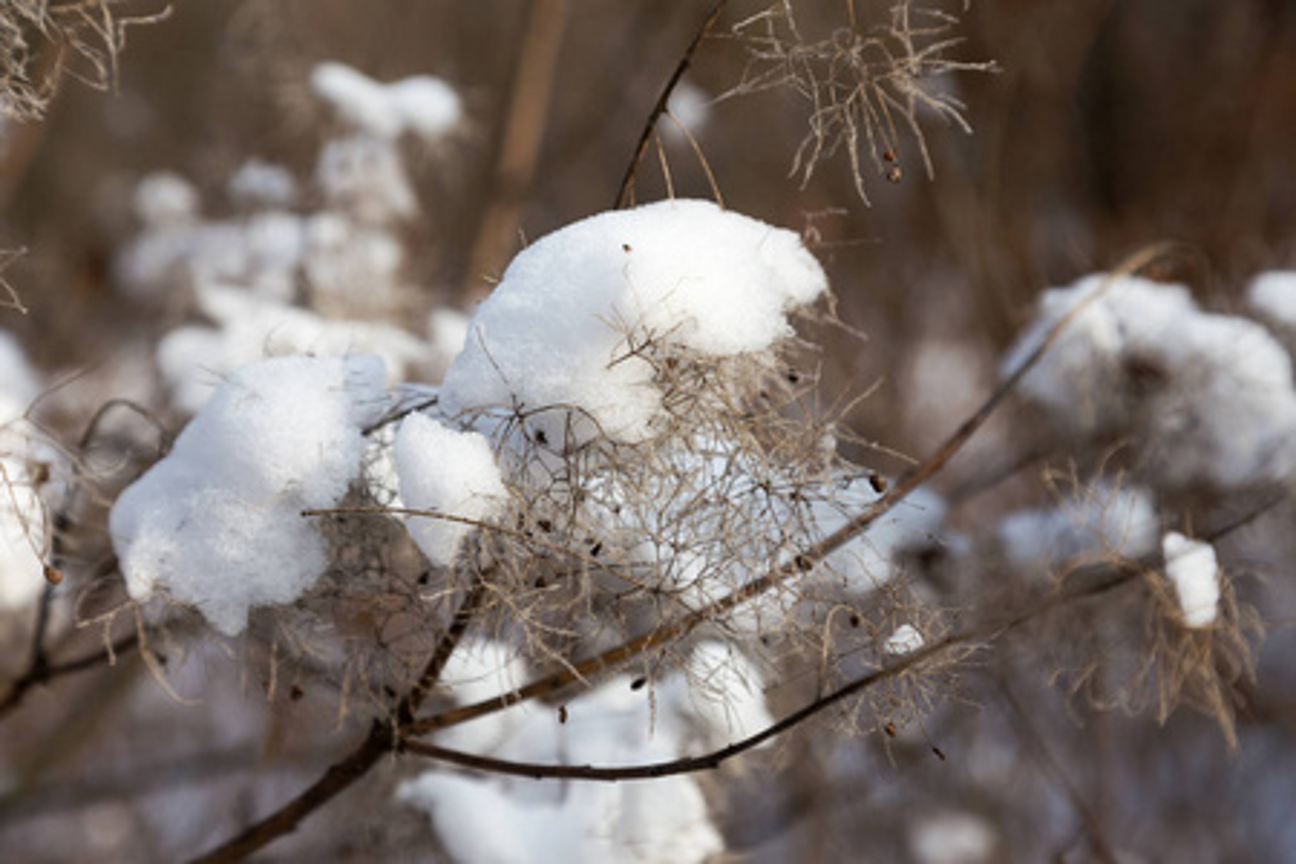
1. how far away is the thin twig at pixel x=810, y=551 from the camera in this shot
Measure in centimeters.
40.2 centimeters
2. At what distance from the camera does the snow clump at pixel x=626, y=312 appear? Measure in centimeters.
38.1 centimeters
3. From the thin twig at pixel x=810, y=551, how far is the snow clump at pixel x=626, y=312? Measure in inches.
2.4 inches
